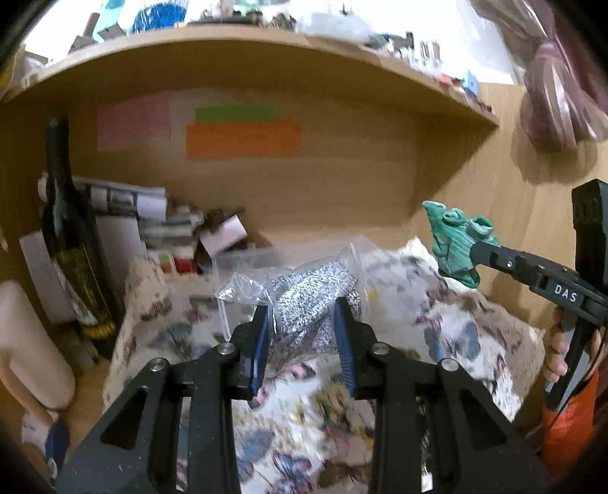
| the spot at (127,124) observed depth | 27.0 cm |
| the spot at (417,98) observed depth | 29.5 cm |
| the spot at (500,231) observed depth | 33.6 cm |
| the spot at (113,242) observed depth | 23.4 cm |
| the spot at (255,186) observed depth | 41.5 cm |
